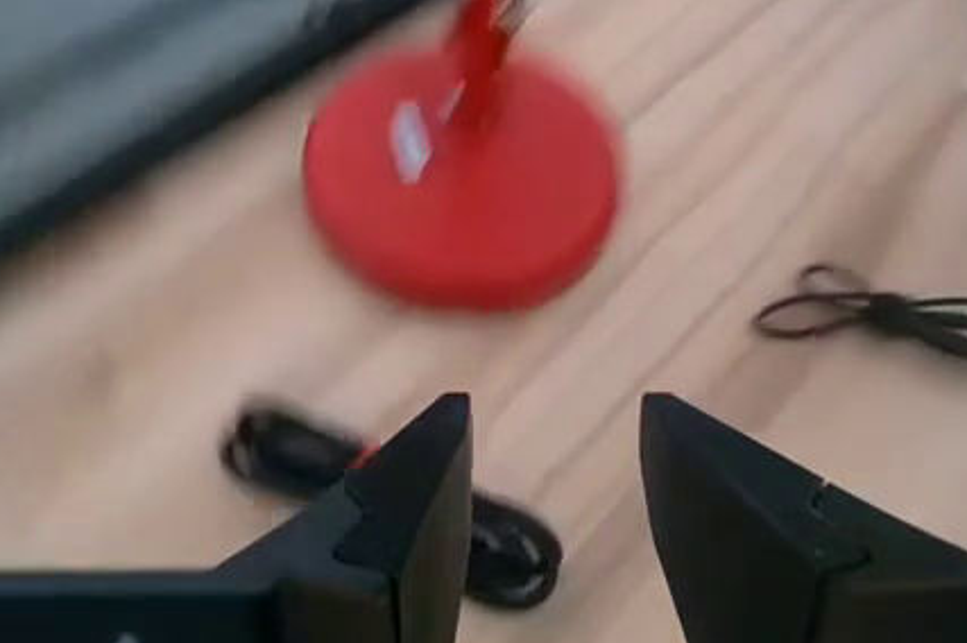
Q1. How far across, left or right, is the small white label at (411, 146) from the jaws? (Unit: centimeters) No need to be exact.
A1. My estimate is 5 cm to the left.

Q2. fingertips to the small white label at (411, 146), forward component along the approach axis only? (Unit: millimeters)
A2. About 242 mm along the axis.

